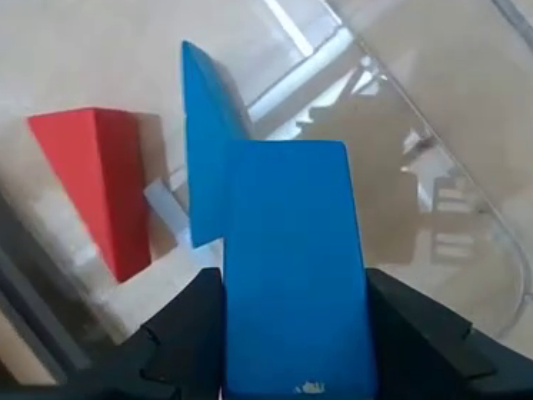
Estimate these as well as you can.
1. Suppose the red wedge and the blue rectangular block @ 292,263 swapped positions. From the camera's view, which side of the blue rectangular block @ 292,263 would the red wedge sit on, left or right?
right
2. Dragging the mouse pointer from the blue rectangular block @ 292,263 to the red wedge in this image, which way would it move, left or right?
left
